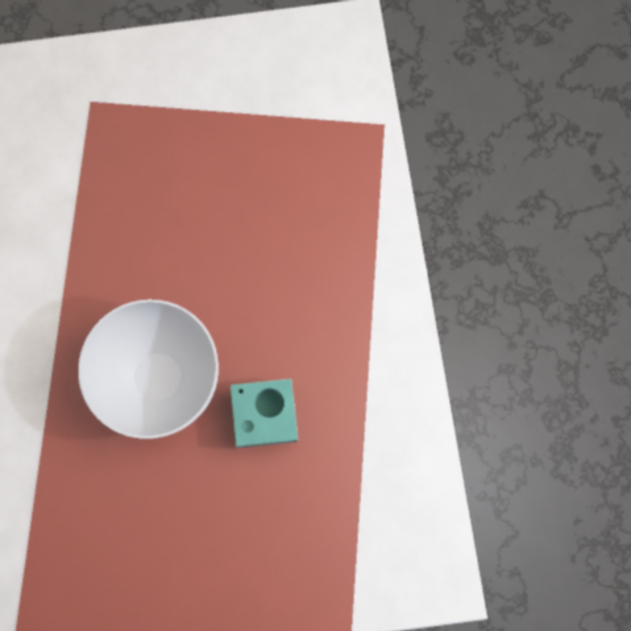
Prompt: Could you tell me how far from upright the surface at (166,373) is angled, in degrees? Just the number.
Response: 90

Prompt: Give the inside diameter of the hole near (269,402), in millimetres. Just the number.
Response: 34

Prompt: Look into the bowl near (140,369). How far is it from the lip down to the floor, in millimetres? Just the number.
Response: 75

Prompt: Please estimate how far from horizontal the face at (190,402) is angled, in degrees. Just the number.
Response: 49

